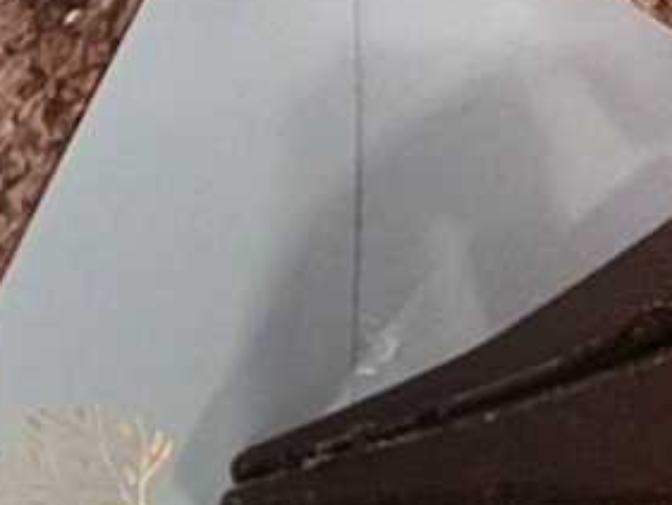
- Say which is more distant from the camera: the spot at (577, 355) or the spot at (457, 326).
- It's the spot at (457, 326).
- I need the actual distance from the spot at (340, 195) to the spot at (577, 355), not the on-screen one. Answer in centimeters.
- I get 5.0 centimetres.
- I'd like to know the distance between the spot at (446, 22) and the spot at (307, 209). Answer in centimeters.
- Around 3.9 centimetres, point to point.
